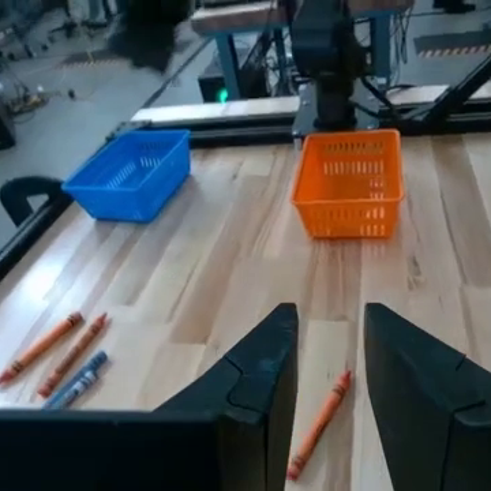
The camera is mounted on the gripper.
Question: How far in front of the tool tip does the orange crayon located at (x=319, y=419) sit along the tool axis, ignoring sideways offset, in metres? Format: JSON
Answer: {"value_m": 0.159}

